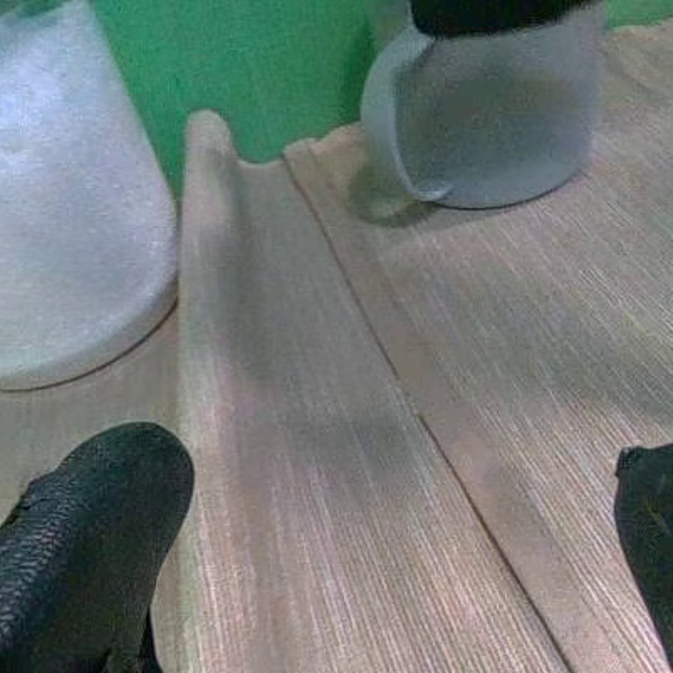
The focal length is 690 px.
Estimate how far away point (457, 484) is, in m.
0.203
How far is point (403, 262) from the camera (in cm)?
27.1
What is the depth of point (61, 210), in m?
0.223
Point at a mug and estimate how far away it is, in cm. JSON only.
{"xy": [477, 121], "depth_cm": 24.9}
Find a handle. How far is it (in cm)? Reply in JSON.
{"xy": [410, 46], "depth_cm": 23.1}
